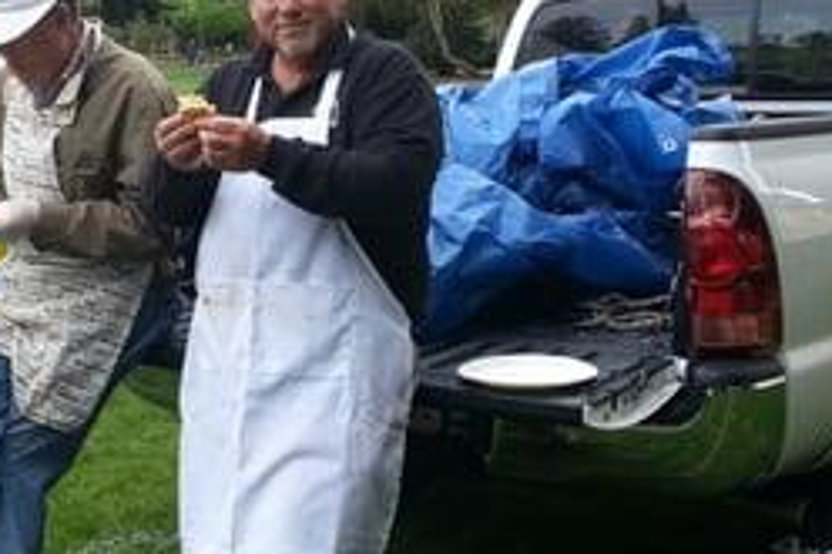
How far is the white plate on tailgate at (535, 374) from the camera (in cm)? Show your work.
Endpoints: (455, 372), (599, 372)
True size ~ 31.0 cm
Size in the image = 599 - 455 = 144 px
Focal length ~ 1530 px
Distance from the camera = focal length * true size / size in the image = 1530 * 31.0 / 144 = 329.4 cm
